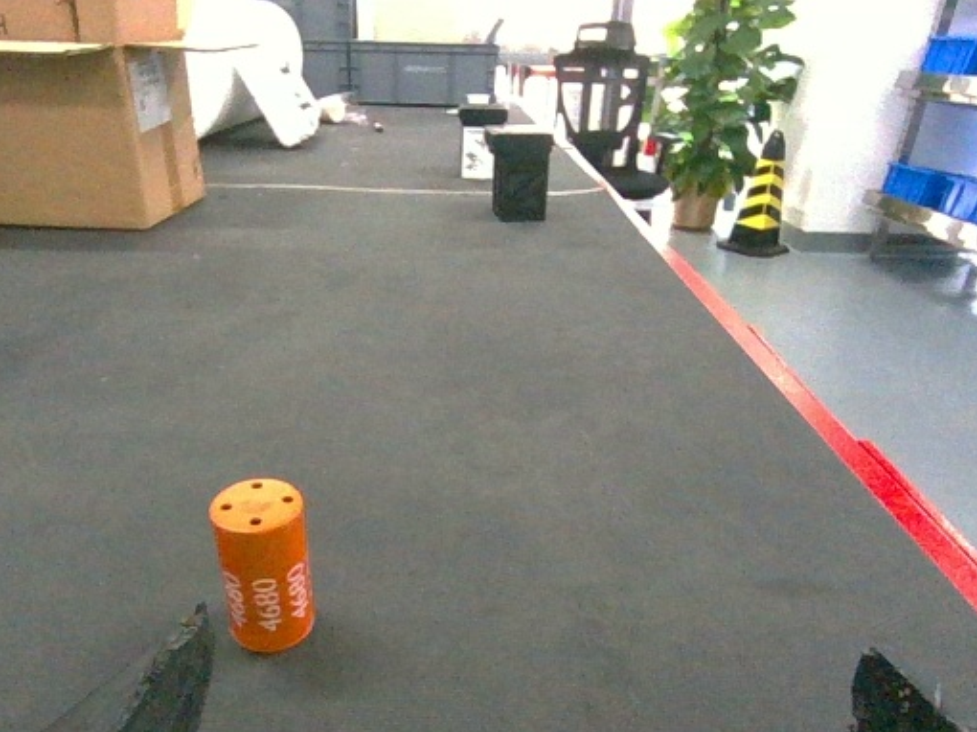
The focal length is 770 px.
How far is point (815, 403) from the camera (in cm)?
68.0
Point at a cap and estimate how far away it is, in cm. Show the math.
Pixel: (259, 504)
Edge pixels: (211, 506), (301, 506)
Apparent size = 301 − 211 = 90 px
Physical size ≈ 4.3 cm
Depth = focal length × physical size / apparent size = 770 × 4.3 / 90 = 36.8 cm
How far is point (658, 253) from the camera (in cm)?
110.0
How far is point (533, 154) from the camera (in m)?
1.188
